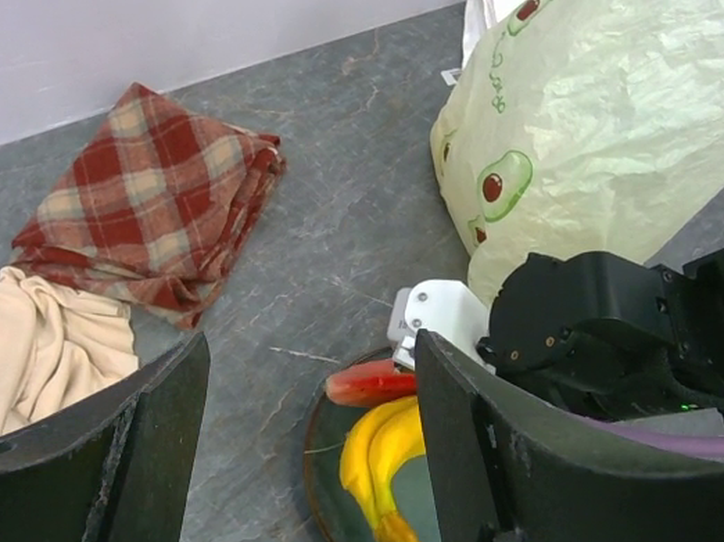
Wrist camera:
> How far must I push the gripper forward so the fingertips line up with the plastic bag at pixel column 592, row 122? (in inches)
9.2in
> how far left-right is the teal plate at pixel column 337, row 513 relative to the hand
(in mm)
right by 19mm
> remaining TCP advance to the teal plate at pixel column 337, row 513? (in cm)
5.0cm
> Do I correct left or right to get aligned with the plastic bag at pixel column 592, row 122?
right
